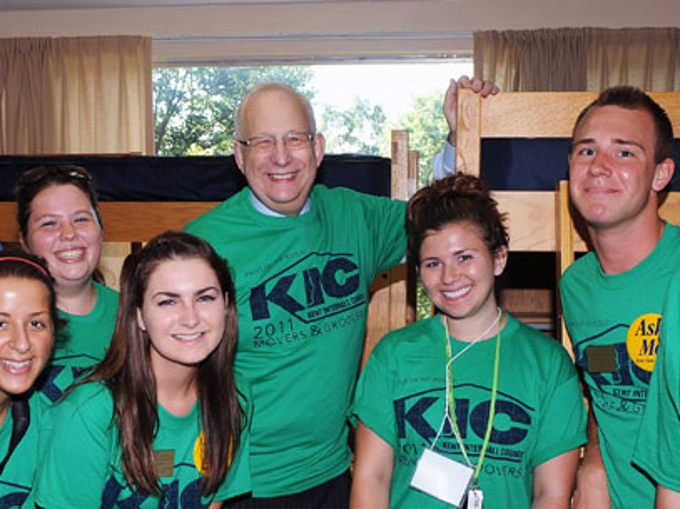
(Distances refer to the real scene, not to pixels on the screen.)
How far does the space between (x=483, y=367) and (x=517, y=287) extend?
255cm

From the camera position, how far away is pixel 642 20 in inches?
250

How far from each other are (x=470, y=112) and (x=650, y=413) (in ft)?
3.49

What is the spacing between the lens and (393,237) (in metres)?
2.43

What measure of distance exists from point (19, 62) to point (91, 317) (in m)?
5.26

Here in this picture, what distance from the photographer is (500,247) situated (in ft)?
6.66

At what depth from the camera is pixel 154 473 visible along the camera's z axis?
5.97 ft

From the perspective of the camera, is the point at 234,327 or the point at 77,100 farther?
the point at 77,100

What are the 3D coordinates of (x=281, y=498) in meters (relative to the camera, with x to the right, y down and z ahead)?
(-0.15, 0.63, 2.11)

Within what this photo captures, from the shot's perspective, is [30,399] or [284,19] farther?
[284,19]

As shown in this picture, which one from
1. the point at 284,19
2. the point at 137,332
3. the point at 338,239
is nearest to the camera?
the point at 137,332

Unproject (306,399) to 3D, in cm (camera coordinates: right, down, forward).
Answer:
(-9, 38, 212)

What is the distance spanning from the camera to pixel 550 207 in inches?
94.5

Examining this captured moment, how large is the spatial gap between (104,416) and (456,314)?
837 millimetres

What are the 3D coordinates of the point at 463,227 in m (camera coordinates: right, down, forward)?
(0.30, -0.06, 1.98)

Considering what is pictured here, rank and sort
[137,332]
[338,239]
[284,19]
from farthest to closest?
[284,19], [338,239], [137,332]

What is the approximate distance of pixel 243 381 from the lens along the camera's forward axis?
209 cm

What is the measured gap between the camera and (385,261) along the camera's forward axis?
2422mm

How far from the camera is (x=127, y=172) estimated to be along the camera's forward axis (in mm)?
3526

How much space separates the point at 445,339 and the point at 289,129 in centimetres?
67

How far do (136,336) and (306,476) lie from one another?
59cm

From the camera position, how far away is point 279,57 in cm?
676

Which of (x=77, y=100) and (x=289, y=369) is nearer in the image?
(x=289, y=369)
